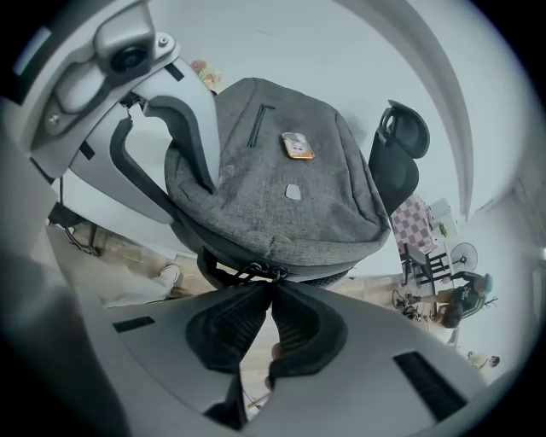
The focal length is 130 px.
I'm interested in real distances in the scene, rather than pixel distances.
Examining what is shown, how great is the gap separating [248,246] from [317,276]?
0.207ft

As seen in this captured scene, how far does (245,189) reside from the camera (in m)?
0.14

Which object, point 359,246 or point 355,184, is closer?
point 359,246

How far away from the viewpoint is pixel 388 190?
16.41 inches

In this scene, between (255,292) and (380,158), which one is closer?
(255,292)

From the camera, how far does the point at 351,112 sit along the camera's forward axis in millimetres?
536

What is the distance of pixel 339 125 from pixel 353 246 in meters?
0.29

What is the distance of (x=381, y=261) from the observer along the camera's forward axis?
0.695ft

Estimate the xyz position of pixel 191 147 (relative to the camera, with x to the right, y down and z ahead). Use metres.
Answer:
(-0.065, -0.056, 0.086)

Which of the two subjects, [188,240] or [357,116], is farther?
[357,116]

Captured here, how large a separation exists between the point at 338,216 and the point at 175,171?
0.18m

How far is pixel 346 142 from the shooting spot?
21.8cm

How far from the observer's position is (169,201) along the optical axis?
91mm

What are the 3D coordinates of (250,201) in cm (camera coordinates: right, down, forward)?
(-2.2, -1.5, 13.2)

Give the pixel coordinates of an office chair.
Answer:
(400,153)

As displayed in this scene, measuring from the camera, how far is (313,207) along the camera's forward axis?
0.15 metres

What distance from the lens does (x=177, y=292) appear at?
646 mm

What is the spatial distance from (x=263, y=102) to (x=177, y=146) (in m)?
0.25
